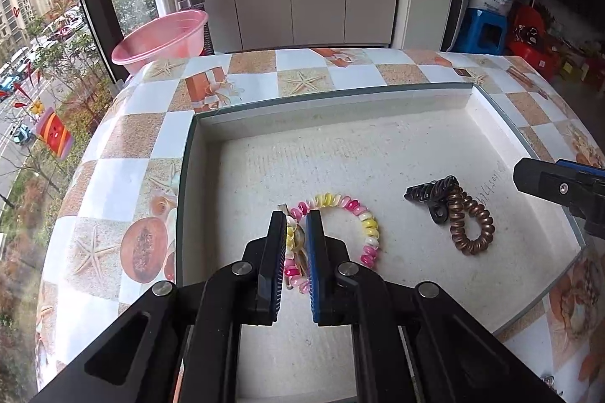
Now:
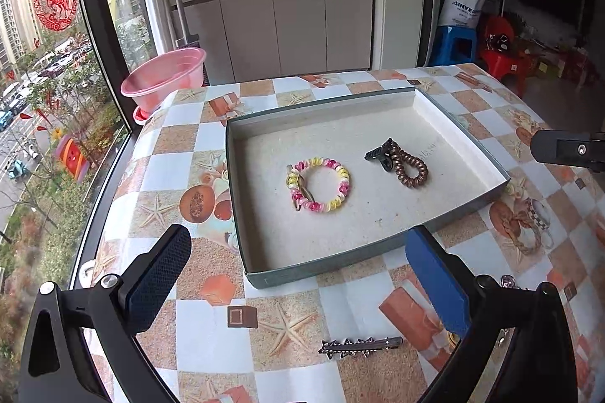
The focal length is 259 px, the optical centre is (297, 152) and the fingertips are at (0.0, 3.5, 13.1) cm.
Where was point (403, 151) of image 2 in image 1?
[466, 194]
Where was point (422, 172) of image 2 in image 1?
[486, 230]
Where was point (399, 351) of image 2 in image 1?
out of view
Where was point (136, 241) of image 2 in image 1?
[71, 294]
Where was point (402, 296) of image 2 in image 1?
out of view
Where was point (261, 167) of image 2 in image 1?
[243, 193]
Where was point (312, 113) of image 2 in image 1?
[325, 109]
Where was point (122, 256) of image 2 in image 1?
[56, 310]
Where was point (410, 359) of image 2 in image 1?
out of view
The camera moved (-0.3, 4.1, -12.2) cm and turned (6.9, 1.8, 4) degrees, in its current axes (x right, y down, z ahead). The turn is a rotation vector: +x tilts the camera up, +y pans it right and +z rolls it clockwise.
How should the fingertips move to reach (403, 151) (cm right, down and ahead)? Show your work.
Same point in image 1: (466, 194)
Lens distortion: large, but it mostly cancels out here
Corrected for the turn = (466, 194) rotated by (-6.9, -1.8, -4) degrees = (462, 214)
Disparity in y = 214 - 151 = 63 px
Pixels from centre = 214 - 152 = 62 px
Depth = (focal length · move down - pixels from centre · move ahead) / disparity = (259 · 4.1 - 62 · (-12.2)) / 63 = (1061.9 - (-756.4)) / 63 = 1818.3 / 63 = 28.9 cm
Right of the camera ≈ 12.6 cm
Down from the camera ≈ -0.1 cm
Offset = (right, down, depth) - fingertips = (12.6, -0.1, 28.9) - (0.0, 3.5, 13.1) = (12.6, -3.6, 15.8) cm
Would closing now pinch that exact spot? no
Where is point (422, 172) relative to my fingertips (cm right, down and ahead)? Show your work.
Same point in image 1: (486, 230)
Lens distortion: too large to triangulate
Depth by eye ≈ 25.9 cm
Right of the camera ≈ 13.6 cm
Down from the camera ≈ 2.2 cm
Offset = (right, down, depth) - fingertips = (13.6, 2.2, 25.9) - (0.0, 3.5, 13.1) = (13.6, -1.3, 12.8) cm
Would closing now pinch that exact spot? no
